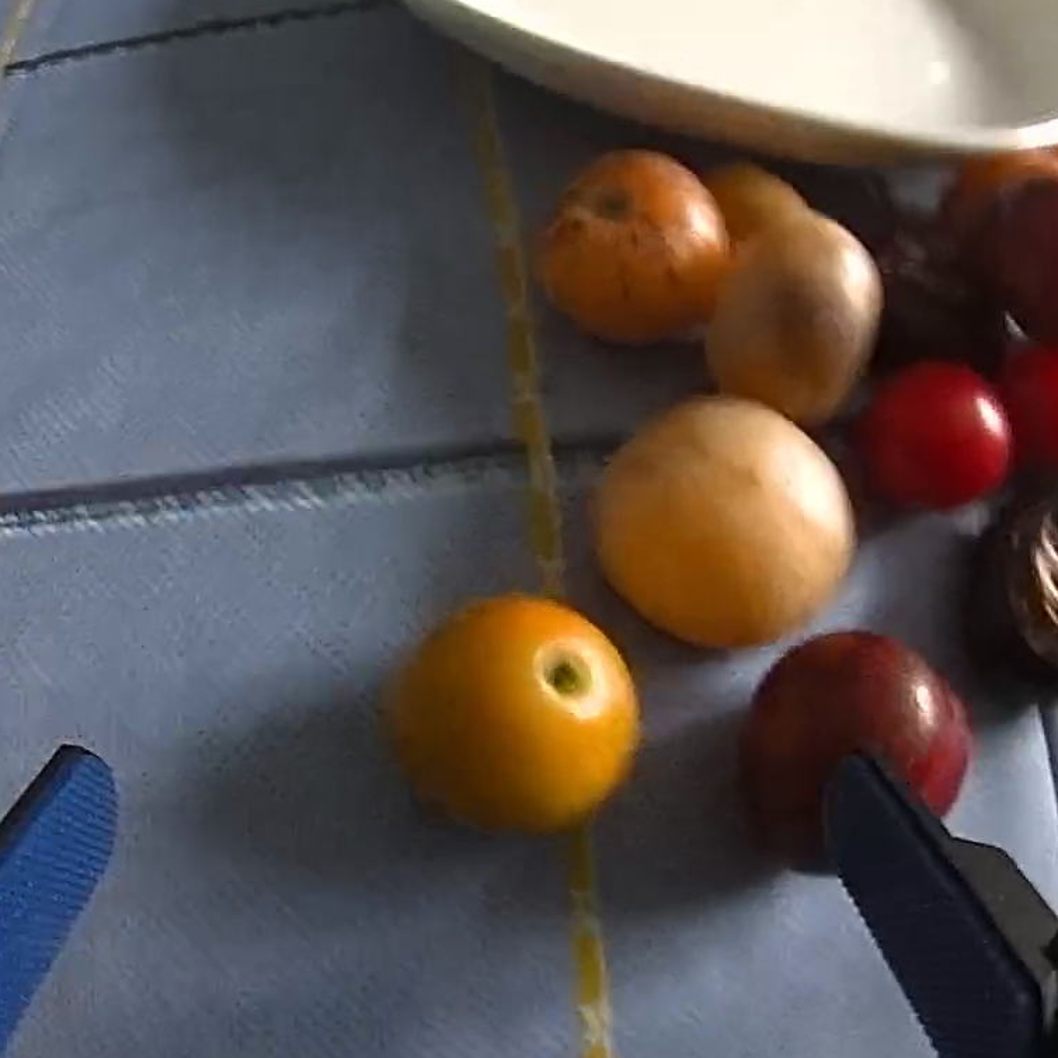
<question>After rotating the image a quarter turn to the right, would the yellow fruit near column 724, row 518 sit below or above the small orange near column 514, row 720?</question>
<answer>below</answer>
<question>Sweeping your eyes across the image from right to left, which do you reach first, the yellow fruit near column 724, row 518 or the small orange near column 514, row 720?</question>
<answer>the yellow fruit</answer>
